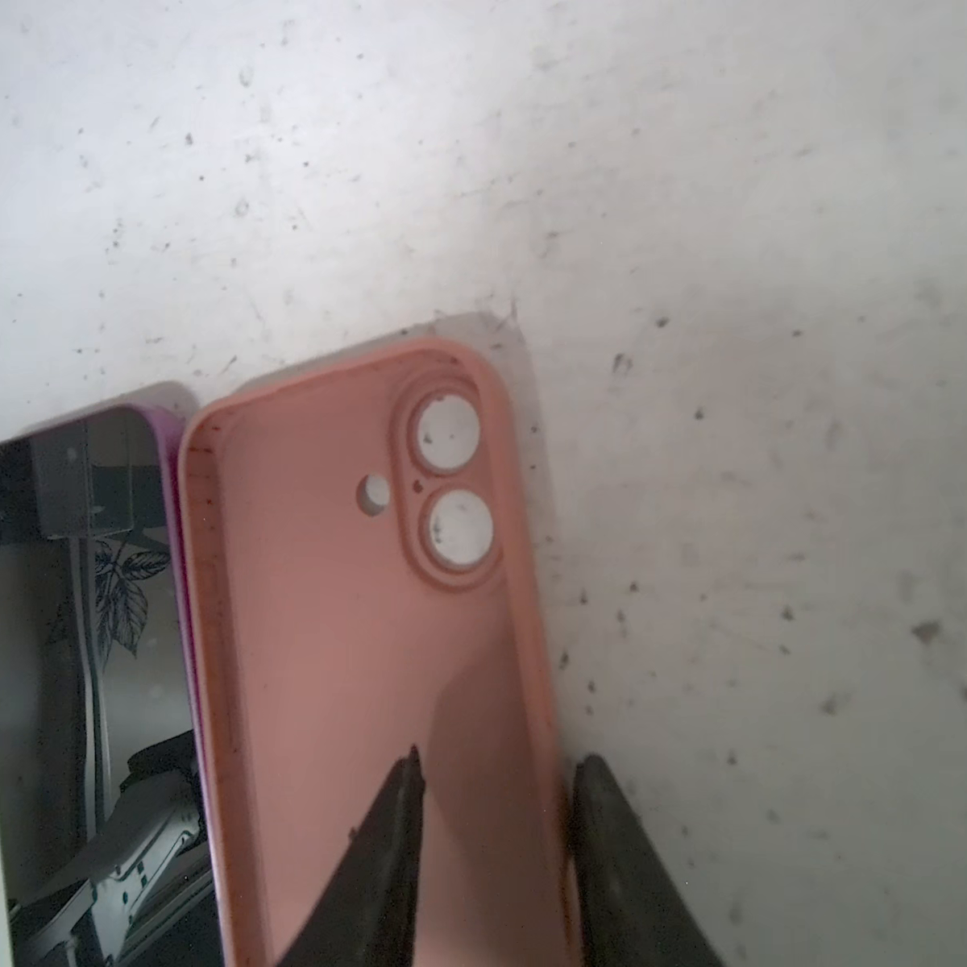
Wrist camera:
Suppose you drive the end effector forward by 0.9 centimetres. Would you still come up short of the pink silicone phone case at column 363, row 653?
yes
pointing at the pink silicone phone case: required horizontal and vertical move
2.6 centimetres to the left, then 0.9 centimetres up
